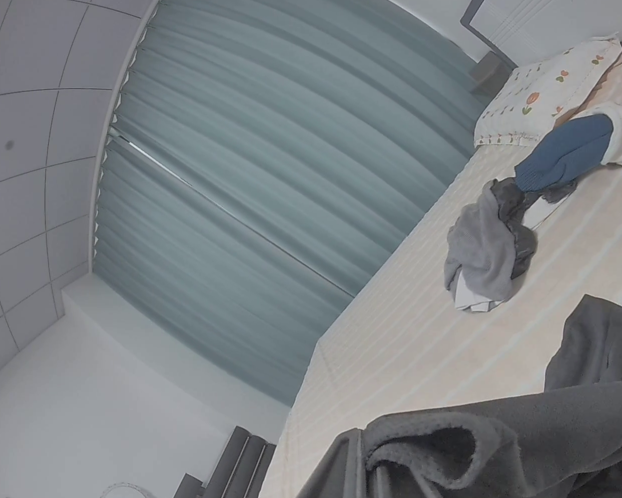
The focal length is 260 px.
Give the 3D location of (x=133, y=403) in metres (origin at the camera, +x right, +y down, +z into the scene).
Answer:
(-1.881, 1.437, 2.108)

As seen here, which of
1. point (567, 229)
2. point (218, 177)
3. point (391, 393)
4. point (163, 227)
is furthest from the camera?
point (163, 227)

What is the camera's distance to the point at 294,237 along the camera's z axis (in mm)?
1823

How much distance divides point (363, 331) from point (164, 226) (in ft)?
6.29

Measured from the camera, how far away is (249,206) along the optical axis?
1842 mm

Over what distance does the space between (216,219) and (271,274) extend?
0.58 meters

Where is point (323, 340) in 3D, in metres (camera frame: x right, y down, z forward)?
(0.069, 0.568, 1.560)

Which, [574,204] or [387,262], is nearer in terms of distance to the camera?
[574,204]

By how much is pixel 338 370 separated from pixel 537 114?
1084mm

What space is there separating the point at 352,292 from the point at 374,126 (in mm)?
1113

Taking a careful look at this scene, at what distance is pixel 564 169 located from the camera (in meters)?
0.33

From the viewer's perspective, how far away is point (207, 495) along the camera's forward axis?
1510mm

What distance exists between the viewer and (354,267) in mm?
1771

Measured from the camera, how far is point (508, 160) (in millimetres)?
675

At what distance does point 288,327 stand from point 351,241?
92.4 centimetres

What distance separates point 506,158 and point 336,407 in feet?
3.27

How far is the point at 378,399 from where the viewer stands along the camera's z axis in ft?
1.77

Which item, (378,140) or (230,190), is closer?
(378,140)

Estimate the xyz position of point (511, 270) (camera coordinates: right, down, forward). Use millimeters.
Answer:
(328, 24, 348)

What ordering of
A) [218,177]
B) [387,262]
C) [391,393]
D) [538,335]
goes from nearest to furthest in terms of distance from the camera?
[538,335], [391,393], [387,262], [218,177]

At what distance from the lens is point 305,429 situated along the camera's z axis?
840mm

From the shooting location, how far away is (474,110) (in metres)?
1.31

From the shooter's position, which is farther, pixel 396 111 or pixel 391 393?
pixel 396 111
